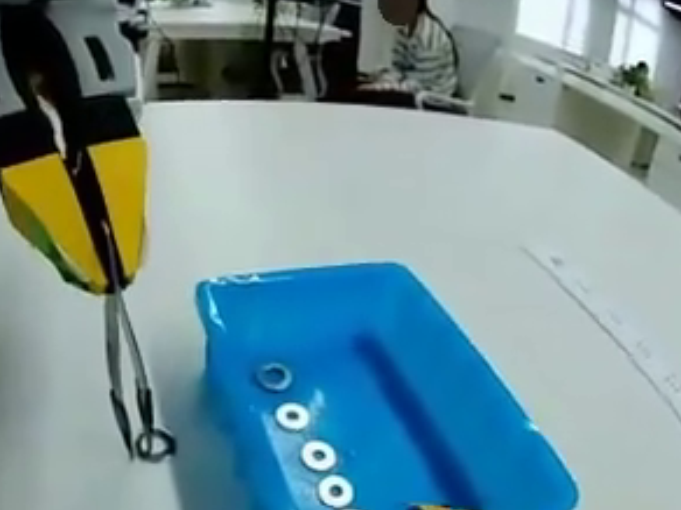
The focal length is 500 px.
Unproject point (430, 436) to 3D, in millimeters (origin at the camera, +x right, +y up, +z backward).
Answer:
(51, -92, -243)

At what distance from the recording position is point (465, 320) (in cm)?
35.0

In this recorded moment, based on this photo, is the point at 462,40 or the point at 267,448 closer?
the point at 267,448

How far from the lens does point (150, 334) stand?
26.8cm

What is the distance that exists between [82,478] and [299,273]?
14.9 centimetres

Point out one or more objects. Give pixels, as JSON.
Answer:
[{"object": "tweezers", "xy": [127, 364]}]

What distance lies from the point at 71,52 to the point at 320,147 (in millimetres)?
458

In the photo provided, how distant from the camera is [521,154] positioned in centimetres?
79.0

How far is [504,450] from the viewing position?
0.673 feet

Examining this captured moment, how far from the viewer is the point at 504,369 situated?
311 mm

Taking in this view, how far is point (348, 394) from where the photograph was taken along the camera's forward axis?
0.853 feet

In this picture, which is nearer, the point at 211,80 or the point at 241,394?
the point at 241,394

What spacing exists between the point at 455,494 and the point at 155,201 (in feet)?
1.103

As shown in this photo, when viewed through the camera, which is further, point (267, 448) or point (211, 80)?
point (211, 80)

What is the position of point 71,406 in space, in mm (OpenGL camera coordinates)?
(-130, -76, -208)

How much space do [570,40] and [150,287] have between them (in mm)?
5874

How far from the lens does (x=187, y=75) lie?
9.915 feet

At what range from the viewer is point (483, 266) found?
42.5 centimetres
